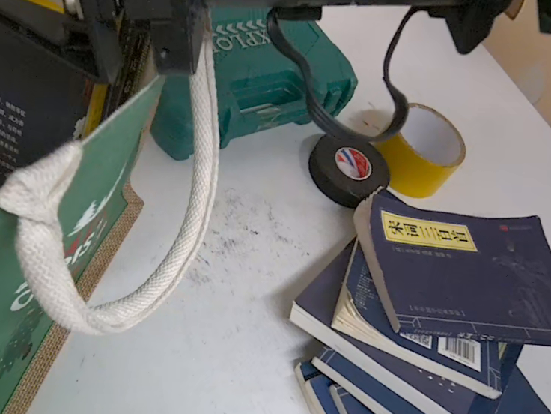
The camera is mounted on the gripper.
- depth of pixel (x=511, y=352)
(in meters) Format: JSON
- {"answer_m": 0.439}
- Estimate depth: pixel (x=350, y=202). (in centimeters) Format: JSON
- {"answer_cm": 53.6}
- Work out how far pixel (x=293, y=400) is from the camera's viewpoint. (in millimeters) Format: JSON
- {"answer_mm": 388}
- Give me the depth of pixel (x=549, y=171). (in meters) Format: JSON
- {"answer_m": 0.725}
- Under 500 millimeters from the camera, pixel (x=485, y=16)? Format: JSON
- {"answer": true}
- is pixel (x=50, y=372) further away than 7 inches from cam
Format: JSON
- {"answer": true}
